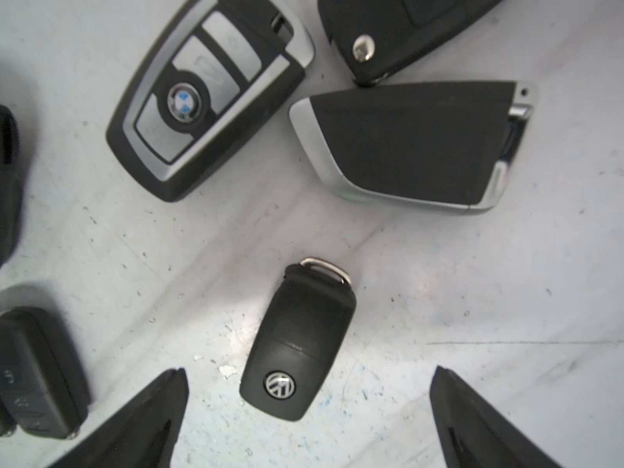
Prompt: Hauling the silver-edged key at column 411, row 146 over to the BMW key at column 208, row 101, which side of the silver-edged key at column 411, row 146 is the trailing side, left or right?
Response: right

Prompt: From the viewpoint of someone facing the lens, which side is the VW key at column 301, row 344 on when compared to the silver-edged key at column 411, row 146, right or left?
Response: right

